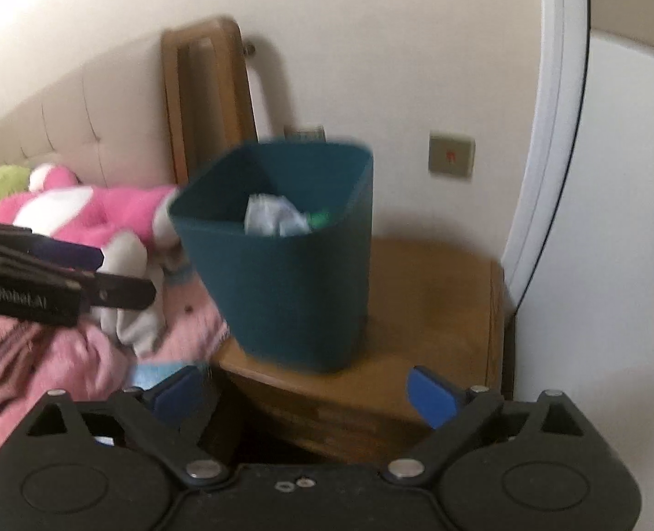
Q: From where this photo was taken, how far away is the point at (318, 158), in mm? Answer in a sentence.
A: The camera sees the point at (318, 158) at a depth of 467 mm.
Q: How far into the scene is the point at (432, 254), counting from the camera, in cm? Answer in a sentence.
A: Looking through the camera, the point at (432, 254) is about 67.7 cm away.
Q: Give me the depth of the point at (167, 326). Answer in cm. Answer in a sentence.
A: The distance between the lens and the point at (167, 326) is 56.1 cm.
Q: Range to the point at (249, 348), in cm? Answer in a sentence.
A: From the lens, the point at (249, 348) is about 51.0 cm away.
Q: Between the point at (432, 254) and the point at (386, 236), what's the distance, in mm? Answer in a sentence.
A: Going straight from the point at (432, 254) to the point at (386, 236) covers 107 mm.
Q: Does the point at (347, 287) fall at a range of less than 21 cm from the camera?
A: No.
